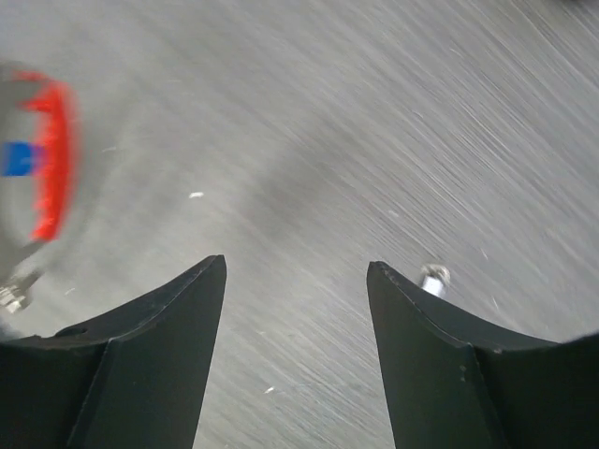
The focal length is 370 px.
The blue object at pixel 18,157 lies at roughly 295 mm from the camera.
